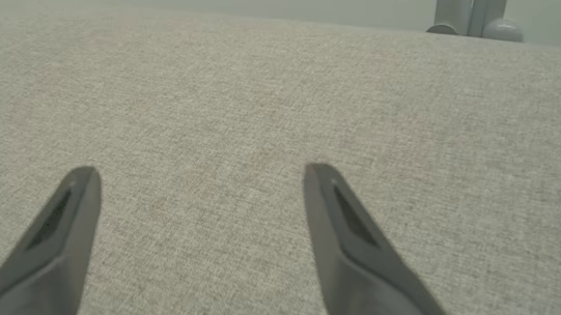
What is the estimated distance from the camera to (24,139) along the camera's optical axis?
0.796 feet

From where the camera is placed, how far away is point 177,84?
0.277 metres

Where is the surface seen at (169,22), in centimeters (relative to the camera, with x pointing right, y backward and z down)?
(-7.8, -35.3, -9.6)

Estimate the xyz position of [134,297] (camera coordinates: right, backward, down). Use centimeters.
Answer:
(-4.9, -16.8, 4.8)

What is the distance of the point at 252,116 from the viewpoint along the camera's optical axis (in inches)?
9.76

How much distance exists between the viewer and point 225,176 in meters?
0.213

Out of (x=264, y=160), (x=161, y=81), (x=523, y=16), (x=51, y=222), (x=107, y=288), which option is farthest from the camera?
(x=523, y=16)

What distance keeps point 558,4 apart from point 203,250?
1.729 ft

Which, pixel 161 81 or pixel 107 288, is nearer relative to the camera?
pixel 107 288

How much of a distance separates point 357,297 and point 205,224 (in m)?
0.113

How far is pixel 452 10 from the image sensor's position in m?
0.610

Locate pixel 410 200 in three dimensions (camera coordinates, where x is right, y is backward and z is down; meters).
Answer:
(0.046, -0.200, 0.016)

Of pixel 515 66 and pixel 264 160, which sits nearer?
pixel 264 160

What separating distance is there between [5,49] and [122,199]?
8.06 inches

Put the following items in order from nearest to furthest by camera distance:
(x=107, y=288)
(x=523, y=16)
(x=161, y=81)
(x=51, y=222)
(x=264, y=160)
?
(x=51, y=222)
(x=107, y=288)
(x=264, y=160)
(x=161, y=81)
(x=523, y=16)

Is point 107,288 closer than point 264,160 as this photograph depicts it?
Yes

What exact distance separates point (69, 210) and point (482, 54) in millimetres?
262

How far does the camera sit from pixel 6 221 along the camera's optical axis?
0.647 ft

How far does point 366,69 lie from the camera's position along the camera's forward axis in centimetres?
28.4

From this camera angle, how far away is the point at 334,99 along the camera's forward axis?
0.258 meters

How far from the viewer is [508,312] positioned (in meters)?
0.164

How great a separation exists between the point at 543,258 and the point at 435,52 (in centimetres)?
15.1

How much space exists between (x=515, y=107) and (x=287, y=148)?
104mm
